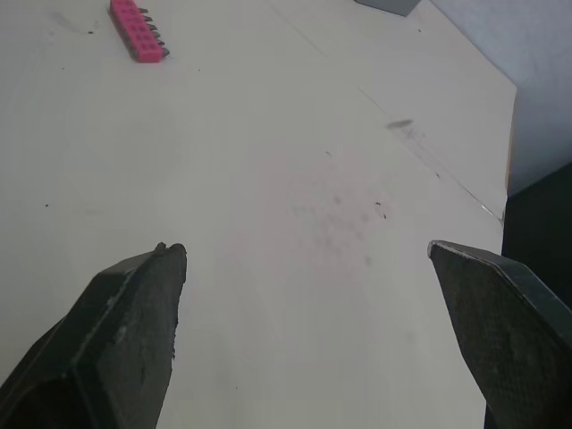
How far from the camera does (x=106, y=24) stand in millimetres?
226

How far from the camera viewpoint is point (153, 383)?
0.071 metres

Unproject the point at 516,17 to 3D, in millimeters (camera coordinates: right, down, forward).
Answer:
(384, -332, 587)

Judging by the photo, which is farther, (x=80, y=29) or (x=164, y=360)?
(x=80, y=29)

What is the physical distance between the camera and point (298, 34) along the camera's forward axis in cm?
33.9

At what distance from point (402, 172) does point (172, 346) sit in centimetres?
26.9

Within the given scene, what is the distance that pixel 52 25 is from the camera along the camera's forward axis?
0.676 ft

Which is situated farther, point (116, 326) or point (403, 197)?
point (403, 197)

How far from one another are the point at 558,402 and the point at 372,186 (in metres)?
0.233

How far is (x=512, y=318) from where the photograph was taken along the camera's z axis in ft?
0.215

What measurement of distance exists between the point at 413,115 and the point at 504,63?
0.404 meters

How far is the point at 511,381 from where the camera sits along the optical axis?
0.066m

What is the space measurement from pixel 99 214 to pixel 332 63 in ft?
0.875

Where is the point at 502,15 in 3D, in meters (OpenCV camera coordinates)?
(0.366, -0.338, 0.593)

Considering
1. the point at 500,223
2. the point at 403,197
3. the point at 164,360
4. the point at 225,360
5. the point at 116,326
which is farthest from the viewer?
the point at 500,223

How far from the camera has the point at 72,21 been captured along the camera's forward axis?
0.215m

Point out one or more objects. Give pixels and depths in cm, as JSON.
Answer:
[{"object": "pink bit strip", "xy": [137, 30], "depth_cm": 22.5}]

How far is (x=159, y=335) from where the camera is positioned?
0.077m
